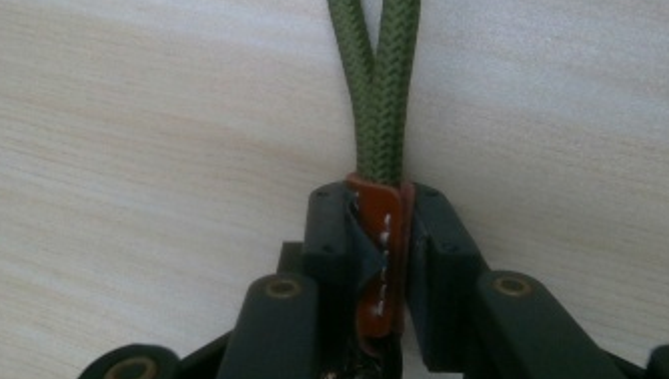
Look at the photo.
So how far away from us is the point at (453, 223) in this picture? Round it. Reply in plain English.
Approximately 3 inches.
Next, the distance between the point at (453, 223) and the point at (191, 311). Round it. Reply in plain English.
About 3 inches, straight-line.
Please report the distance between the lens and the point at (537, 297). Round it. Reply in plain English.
The camera is 3 inches from the point at (537, 297).
